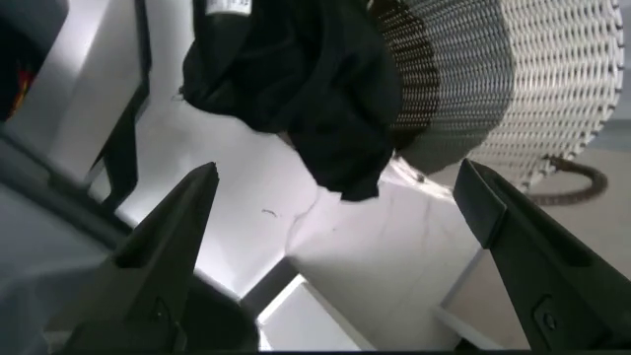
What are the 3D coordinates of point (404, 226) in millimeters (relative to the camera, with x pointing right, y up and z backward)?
(261, -136, -918)

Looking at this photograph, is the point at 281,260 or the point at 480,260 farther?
the point at 480,260

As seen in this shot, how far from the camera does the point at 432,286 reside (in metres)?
1.01

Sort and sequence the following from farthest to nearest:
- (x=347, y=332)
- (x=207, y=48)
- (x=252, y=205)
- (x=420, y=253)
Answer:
(x=420, y=253)
(x=252, y=205)
(x=347, y=332)
(x=207, y=48)

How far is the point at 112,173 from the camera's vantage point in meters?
0.39

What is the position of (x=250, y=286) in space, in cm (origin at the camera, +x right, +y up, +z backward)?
(-14.9, -25.6, -76.0)

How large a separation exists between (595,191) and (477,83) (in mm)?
364

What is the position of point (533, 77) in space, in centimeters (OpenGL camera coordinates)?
(38.2, 17.6, -54.7)

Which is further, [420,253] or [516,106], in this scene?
[420,253]

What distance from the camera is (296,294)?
66.4 cm

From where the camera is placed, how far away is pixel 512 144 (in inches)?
19.47

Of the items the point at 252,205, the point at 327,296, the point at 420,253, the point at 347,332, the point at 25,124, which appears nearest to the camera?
the point at 25,124

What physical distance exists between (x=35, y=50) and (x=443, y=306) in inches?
44.70

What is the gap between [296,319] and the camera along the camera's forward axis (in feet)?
2.00

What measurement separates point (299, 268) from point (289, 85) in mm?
622

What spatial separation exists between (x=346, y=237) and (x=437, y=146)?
358mm

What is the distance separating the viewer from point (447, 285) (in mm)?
1036

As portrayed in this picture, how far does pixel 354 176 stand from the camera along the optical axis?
0.30 metres

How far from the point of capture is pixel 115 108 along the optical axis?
1.224 feet

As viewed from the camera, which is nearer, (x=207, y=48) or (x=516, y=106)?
(x=207, y=48)

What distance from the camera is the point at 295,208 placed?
767 mm

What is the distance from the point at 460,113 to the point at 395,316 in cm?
63.6

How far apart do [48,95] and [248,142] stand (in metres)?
0.38
